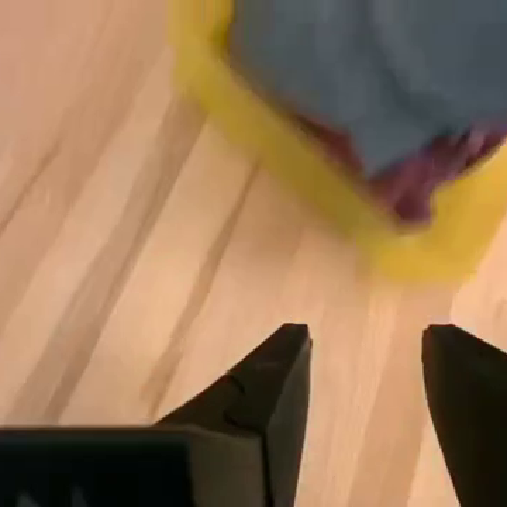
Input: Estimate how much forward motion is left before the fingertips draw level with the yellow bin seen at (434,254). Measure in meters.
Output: The yellow bin seen at (434,254): 0.19 meters.
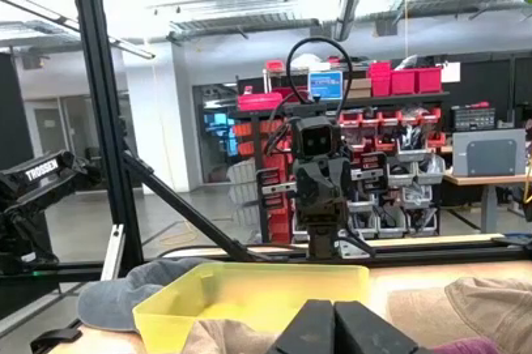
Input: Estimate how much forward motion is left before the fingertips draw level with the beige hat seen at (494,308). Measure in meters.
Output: The beige hat seen at (494,308): 0.32 meters.
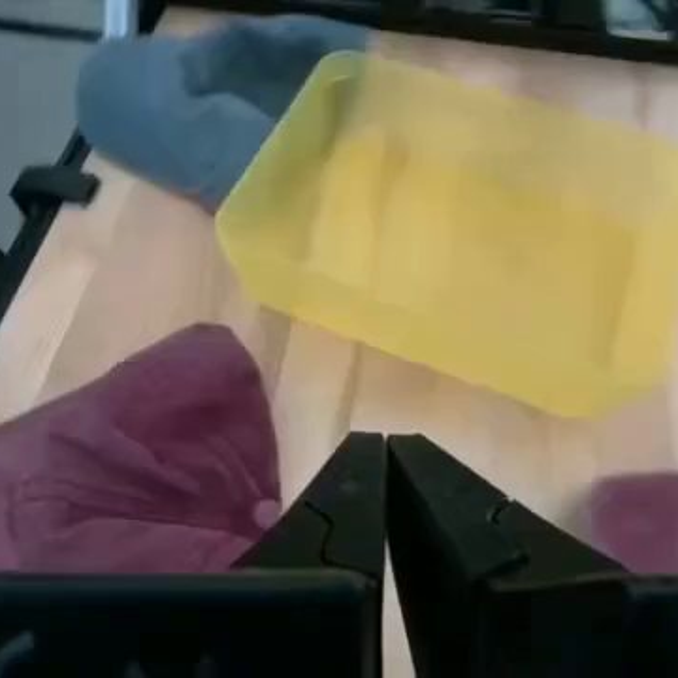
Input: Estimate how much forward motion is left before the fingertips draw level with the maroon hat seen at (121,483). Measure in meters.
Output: The maroon hat seen at (121,483): 0.16 meters.
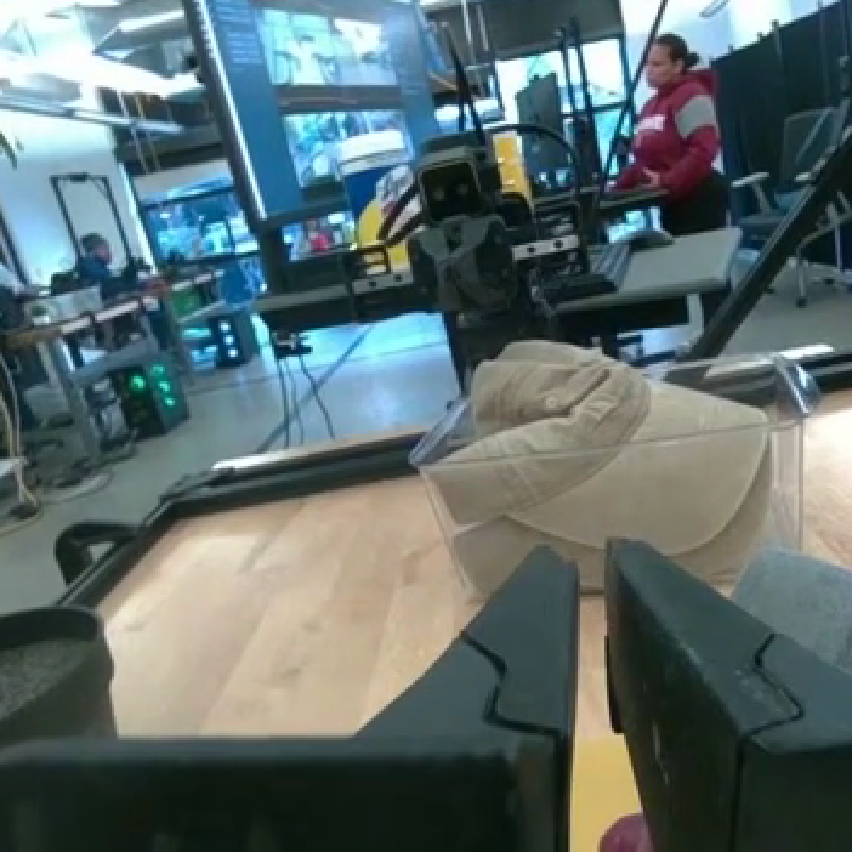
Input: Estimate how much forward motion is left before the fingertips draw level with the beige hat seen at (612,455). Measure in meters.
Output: The beige hat seen at (612,455): 0.34 meters.
